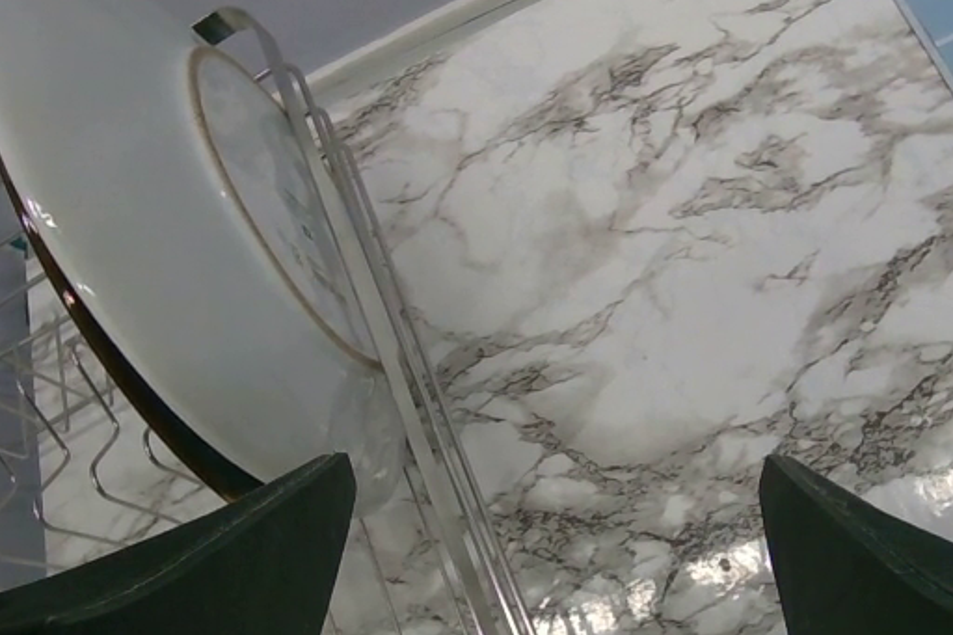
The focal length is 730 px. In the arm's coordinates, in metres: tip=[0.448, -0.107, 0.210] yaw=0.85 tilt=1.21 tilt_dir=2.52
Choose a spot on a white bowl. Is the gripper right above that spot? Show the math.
White bowl: at (157, 177)
Going straight down, the gripper lands at: (677, 556)
Error right in the picture ≈ -0.108 m
Error up in the picture ≈ 0.082 m
Picture right, in the arm's axes = (cos(yaw), sin(yaw)) = (cos(0.85), sin(0.85)) = (0.660, 0.751)
Picture up, in the arm's axes = (-sin(yaw), cos(yaw)) = (-0.751, 0.660)
Move = error right · picture right + error up · picture up = -0.108 · (0.660, 0.751) + 0.082 · (-0.751, 0.660) = (-0.133, -0.027) m
Target = tip + move = (0.448, -0.107) + (-0.133, -0.027) = (0.315, -0.134) m
Distance to move = √((-0.133)² + (-0.027)²) = 0.136 m
Lined up (within 0.02 m)? 0.136 ≥ 0.02, so no
